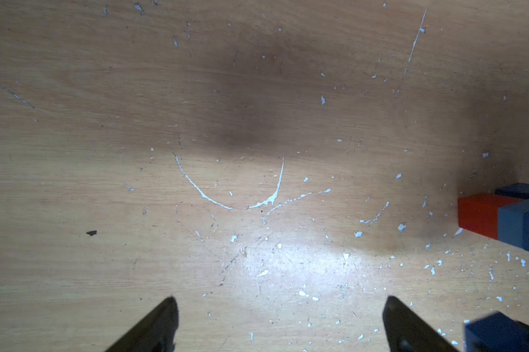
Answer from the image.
Measured at the fingertips, my distance to the red block at x=477, y=207 is 24.7 cm.
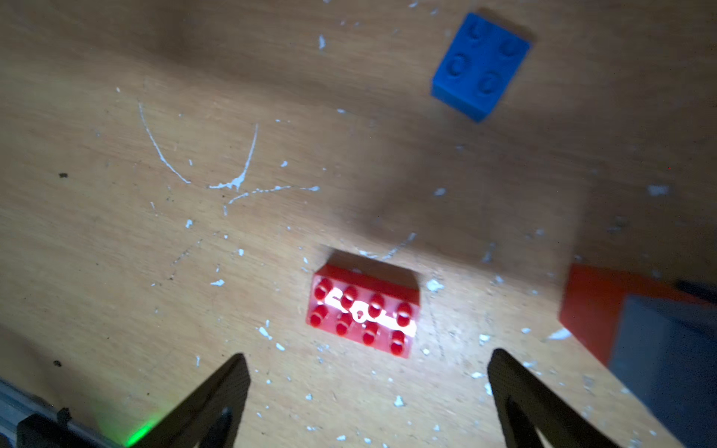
Measured at the fingertips, my distance to the dark blue square brick at x=486, y=53 is 13.7 cm.
